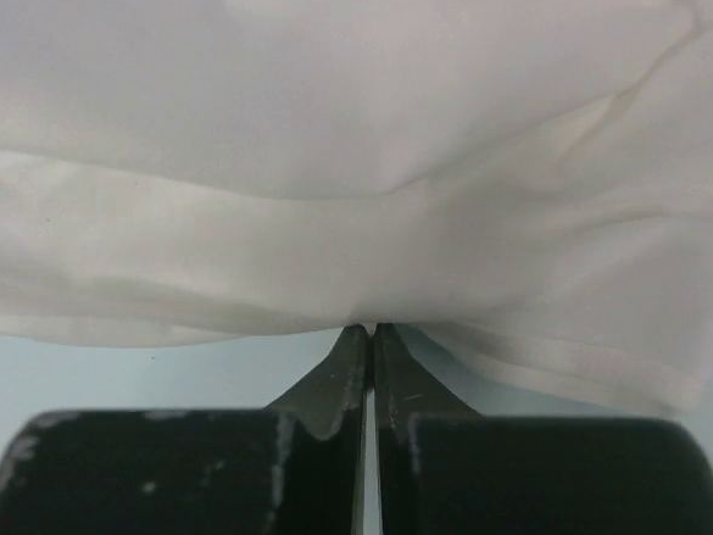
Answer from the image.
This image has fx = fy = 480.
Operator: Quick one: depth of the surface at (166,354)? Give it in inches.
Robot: Estimated at 6.8 inches.
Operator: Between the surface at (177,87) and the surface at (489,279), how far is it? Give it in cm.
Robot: Around 10.3 centimetres, point to point.
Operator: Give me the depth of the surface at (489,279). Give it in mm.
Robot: About 131 millimetres.
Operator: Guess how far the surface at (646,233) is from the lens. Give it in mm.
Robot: The surface at (646,233) sits about 125 millimetres away.
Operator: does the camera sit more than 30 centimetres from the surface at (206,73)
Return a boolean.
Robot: false
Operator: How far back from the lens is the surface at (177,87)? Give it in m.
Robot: 0.136 metres, roughly.
